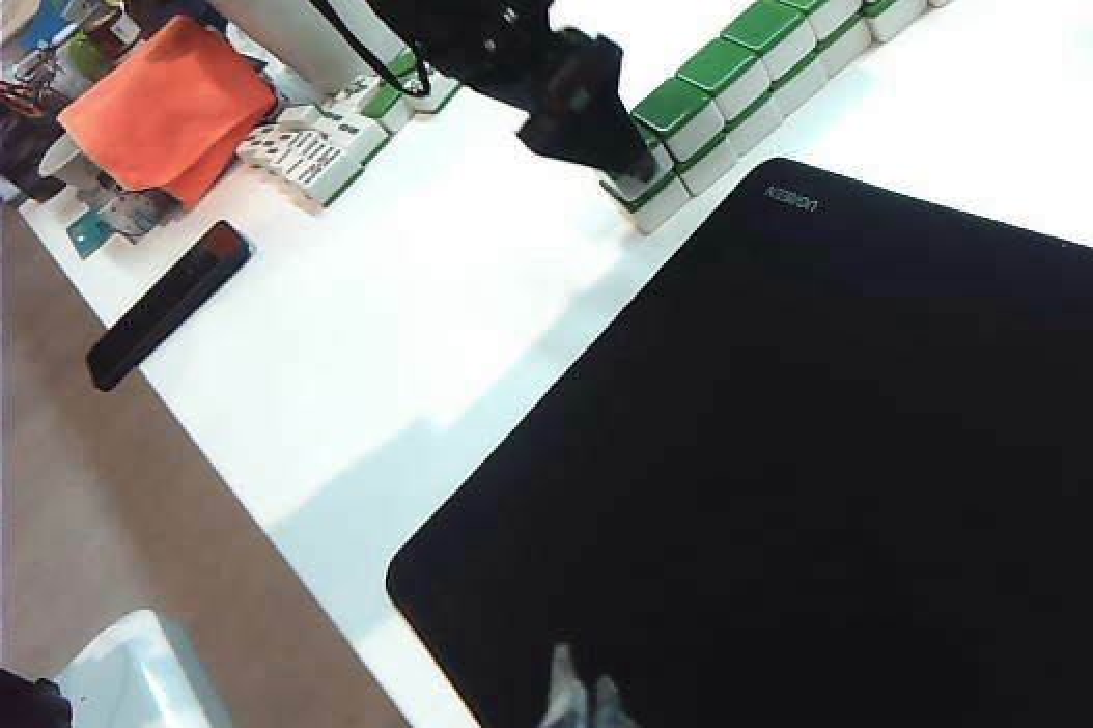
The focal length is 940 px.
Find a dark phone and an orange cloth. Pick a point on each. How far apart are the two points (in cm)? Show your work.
Dark phone: pixel (173, 301), depth ≈ 73.8 cm
Orange cloth: pixel (169, 104), depth ≈ 84.7 cm
Difference in the image plane ≈ 18.9 cm
Depth difference = 84.7 − 73.8 = 10.9 cm
Total distance = √(difference in the image plane² + depth difference²) = √(18.9² + 10.9²) = 21.8 cm
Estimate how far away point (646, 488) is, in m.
0.394
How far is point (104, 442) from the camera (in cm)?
234.9
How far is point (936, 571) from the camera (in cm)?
31.0
